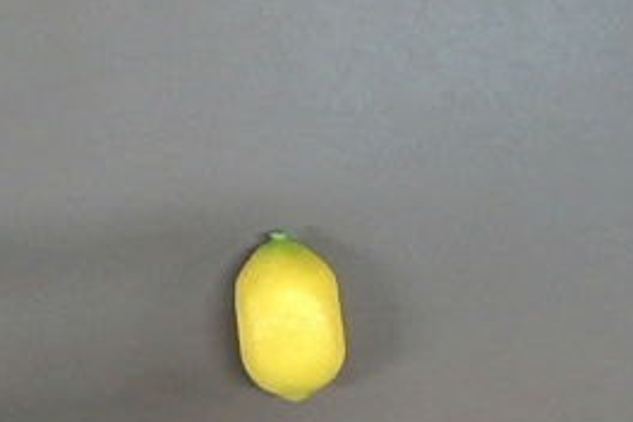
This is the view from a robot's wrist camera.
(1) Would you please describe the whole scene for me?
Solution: A single yellow lemon, possibly an artificial one, lies on a plain grey surface. It has a green tip at its top end and casts a soft shadow around it. The rest of the surface is empty.
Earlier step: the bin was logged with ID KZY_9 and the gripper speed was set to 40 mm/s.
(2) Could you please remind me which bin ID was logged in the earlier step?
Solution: KZY_9
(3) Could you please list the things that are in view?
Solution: A yellow lemon, a grey surface
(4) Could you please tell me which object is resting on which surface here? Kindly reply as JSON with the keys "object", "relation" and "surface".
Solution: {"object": "yellow lemon", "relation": "on", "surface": "plain grey surface"}
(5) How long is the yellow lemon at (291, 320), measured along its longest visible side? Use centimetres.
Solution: 9.2 cm
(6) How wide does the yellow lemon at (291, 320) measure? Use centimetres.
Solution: 5.6 cm
